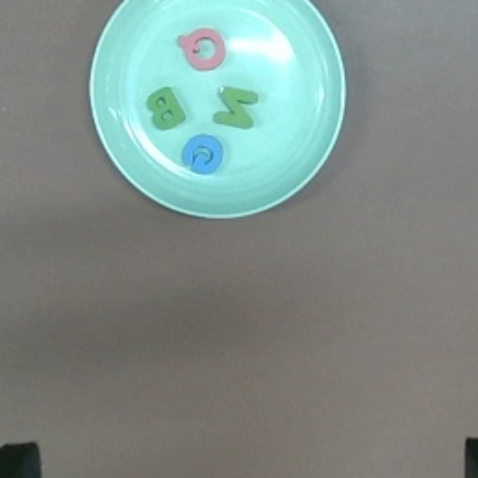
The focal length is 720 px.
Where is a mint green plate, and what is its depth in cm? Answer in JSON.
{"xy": [215, 73], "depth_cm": 57.5}
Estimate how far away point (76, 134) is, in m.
0.586
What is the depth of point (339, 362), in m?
0.616
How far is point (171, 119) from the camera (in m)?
0.578
